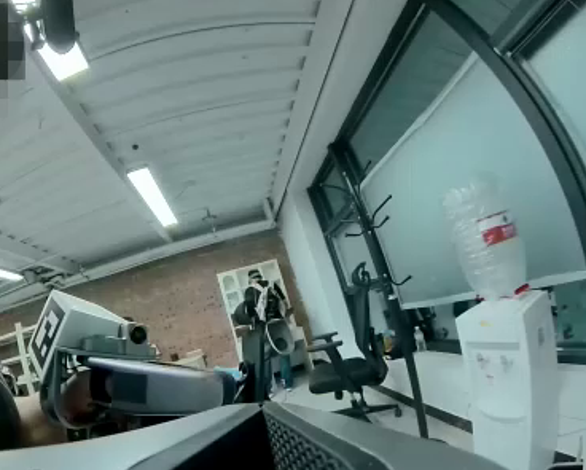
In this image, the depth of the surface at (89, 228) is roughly 2.6 meters.
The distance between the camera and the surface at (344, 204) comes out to 2.9 meters.
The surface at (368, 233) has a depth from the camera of 1.3 meters.
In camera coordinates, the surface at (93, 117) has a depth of 1.5 meters.
